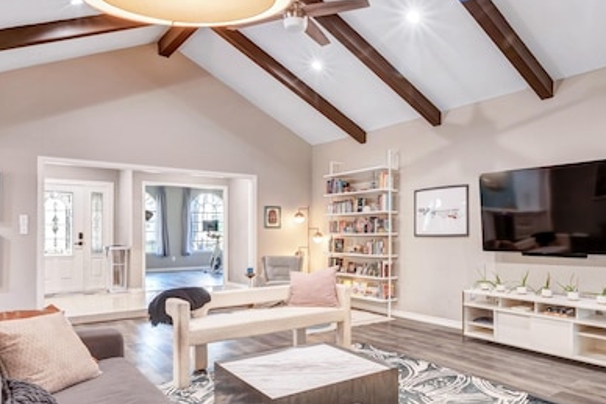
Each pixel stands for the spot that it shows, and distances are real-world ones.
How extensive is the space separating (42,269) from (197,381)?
326 centimetres

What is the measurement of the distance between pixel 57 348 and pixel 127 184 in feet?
24.9

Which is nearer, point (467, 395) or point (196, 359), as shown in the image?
point (467, 395)

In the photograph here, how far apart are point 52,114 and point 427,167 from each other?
15.2 ft

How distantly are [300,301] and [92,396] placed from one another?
2.62 m

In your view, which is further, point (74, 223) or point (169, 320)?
point (74, 223)

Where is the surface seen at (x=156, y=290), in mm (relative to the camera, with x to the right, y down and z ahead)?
(-2737, 1731, 9955)

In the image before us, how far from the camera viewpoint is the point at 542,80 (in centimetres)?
466

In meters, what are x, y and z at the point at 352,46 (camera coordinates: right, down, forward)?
(0.57, -1.70, 5.52)

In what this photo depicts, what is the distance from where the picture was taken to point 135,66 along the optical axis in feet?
23.2

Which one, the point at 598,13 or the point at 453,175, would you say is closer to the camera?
the point at 598,13

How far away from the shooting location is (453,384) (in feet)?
12.0

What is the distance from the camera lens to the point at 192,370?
14.0ft

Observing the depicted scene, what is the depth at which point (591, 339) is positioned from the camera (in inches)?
166

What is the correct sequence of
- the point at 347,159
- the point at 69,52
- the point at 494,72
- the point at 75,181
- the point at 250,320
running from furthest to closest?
the point at 75,181 > the point at 347,159 > the point at 69,52 > the point at 494,72 > the point at 250,320

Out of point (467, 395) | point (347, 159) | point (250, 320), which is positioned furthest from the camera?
point (347, 159)

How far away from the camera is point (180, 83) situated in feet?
24.3

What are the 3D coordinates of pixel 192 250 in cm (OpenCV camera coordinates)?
(-298, 138, 1439)

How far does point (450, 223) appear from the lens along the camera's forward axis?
590 centimetres

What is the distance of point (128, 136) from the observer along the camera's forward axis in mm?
7013

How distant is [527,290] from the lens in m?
4.77

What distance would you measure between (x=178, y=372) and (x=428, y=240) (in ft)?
11.7

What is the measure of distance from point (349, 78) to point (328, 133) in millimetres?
1564
